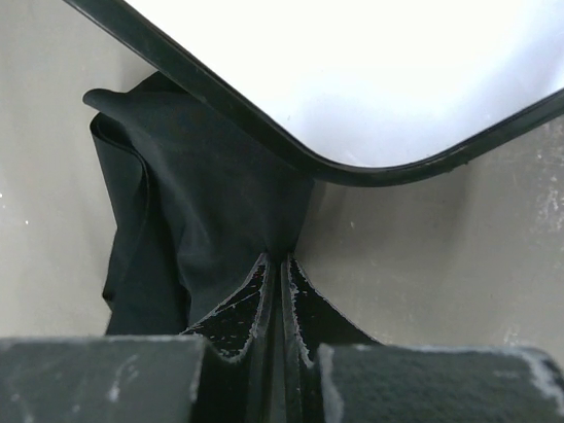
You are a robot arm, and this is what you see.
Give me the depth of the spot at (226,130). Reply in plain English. Seen from the camera, the spot at (226,130) lies at a depth of 5.4 inches.
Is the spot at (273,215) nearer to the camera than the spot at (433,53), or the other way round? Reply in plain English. Between the spot at (433,53) and the spot at (273,215), the lens is nearest to the spot at (433,53).
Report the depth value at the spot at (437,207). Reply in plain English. From where the picture was taken, the spot at (437,207) is about 4.7 inches away.
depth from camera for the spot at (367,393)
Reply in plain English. In camera coordinates, the spot at (367,393) has a depth of 1.2 inches.
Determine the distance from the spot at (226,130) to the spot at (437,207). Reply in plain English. The Euclidean distance from the spot at (226,130) to the spot at (437,207) measures 2.8 inches.
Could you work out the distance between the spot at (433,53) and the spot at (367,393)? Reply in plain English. From the spot at (433,53) to the spot at (367,393) it is 2.3 inches.
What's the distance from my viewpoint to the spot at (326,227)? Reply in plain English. The spot at (326,227) has a depth from the camera of 5.5 inches.
